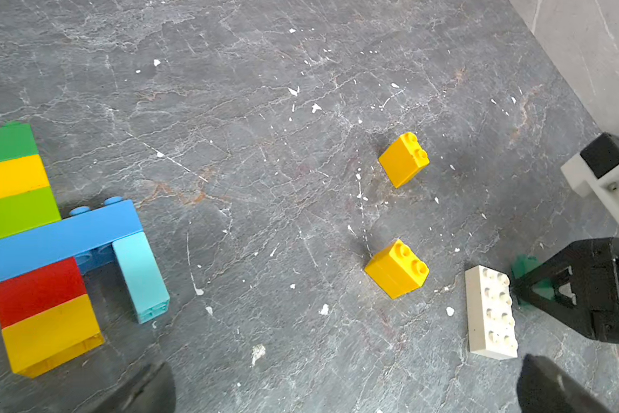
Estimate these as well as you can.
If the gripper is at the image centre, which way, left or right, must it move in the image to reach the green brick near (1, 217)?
left
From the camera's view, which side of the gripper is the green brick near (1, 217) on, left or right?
left
